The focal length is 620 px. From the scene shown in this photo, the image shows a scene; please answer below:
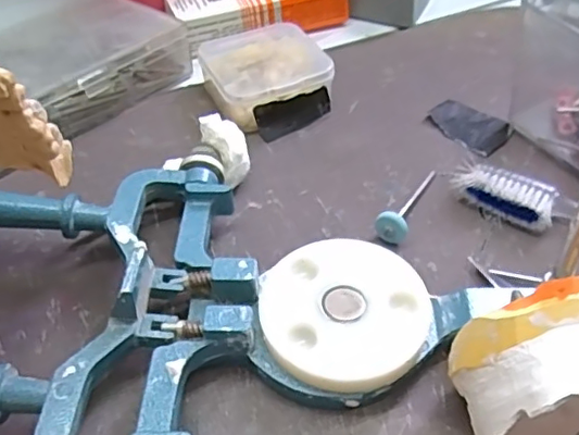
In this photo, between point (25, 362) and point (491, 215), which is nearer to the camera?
point (25, 362)

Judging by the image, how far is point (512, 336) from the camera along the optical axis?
0.16 meters

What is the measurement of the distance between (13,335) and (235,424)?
0.281 ft

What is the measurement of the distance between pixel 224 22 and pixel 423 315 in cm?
20.9

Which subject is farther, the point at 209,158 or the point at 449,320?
the point at 209,158

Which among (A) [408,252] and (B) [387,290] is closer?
(B) [387,290]

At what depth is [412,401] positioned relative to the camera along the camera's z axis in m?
0.19

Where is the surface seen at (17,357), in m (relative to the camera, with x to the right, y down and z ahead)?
(-0.091, 0.047, 0.206)

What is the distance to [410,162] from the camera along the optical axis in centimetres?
27.2

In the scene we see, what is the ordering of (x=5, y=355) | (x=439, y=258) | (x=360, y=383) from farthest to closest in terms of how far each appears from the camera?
(x=439, y=258) → (x=5, y=355) → (x=360, y=383)

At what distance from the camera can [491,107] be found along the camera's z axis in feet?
0.98

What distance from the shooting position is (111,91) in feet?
0.95

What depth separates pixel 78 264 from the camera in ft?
0.77

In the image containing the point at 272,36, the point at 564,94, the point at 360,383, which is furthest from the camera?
the point at 272,36

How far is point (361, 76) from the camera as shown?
31.9 cm

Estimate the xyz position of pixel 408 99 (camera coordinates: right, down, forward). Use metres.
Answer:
(0.059, -0.059, 0.306)

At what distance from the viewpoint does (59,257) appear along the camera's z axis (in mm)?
237

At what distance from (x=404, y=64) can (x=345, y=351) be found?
190 millimetres

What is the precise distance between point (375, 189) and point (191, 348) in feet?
0.36

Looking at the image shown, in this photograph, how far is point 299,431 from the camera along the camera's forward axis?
187mm

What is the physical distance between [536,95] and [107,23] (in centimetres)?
21.6

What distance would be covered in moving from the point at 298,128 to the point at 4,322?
15.1 centimetres

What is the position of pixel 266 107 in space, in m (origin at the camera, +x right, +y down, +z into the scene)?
(-0.011, -0.051, 0.283)
